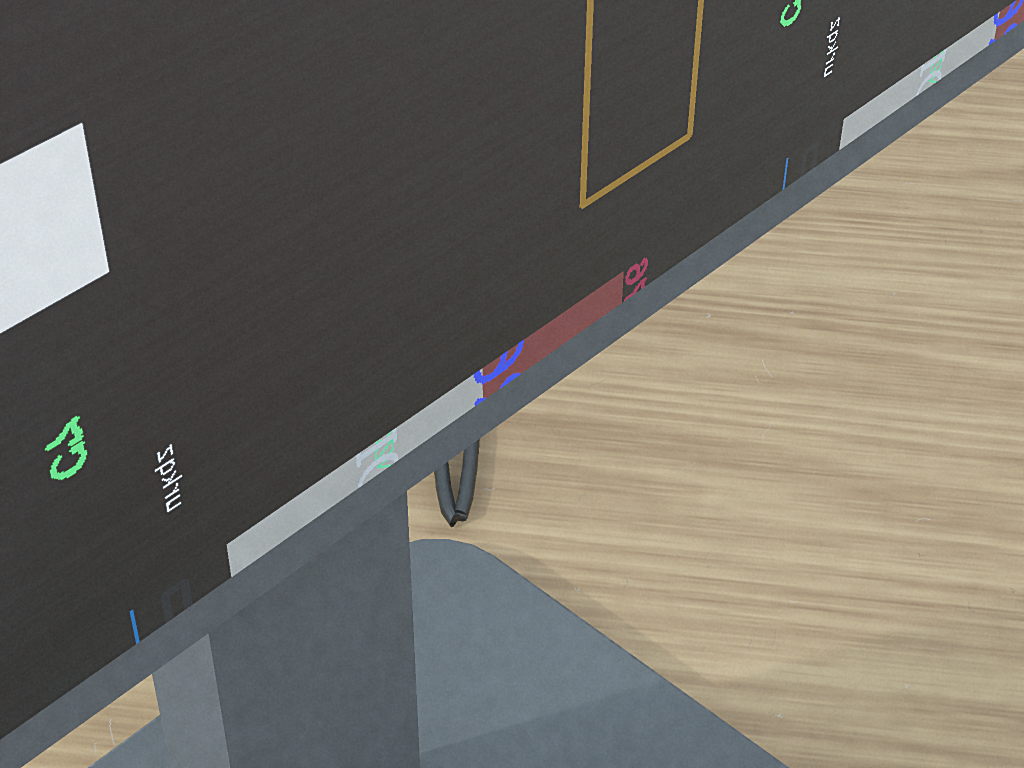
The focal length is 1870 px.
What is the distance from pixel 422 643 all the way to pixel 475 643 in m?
0.015

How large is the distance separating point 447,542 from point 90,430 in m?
0.266

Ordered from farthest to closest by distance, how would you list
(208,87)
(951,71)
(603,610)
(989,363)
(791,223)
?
(791,223), (989,363), (603,610), (951,71), (208,87)

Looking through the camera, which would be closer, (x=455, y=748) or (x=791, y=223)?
(x=455, y=748)

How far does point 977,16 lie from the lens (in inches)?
18.79

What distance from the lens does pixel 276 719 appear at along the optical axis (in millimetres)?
409

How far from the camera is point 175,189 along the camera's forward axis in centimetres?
29.2

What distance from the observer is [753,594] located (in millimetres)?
561

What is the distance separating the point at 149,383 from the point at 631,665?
0.823ft

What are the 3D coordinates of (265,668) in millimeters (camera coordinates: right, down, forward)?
(-52, 60, 396)

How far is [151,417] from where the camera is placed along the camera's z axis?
12.36 inches

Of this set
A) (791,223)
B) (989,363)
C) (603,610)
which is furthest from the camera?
(791,223)

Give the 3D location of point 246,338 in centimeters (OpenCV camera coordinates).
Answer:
(-4.6, -0.8, 32.2)

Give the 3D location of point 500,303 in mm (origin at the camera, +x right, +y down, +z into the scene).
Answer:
(-2, -16, 377)

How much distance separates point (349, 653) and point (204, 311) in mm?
131

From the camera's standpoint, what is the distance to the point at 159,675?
1.337ft

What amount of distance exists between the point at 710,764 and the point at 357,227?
231 mm

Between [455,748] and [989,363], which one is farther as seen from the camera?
[989,363]

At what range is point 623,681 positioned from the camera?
1.720 feet

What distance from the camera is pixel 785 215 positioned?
1.484 ft

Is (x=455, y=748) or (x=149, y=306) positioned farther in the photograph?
(x=455, y=748)

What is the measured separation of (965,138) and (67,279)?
52.0 centimetres

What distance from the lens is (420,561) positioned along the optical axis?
557 mm
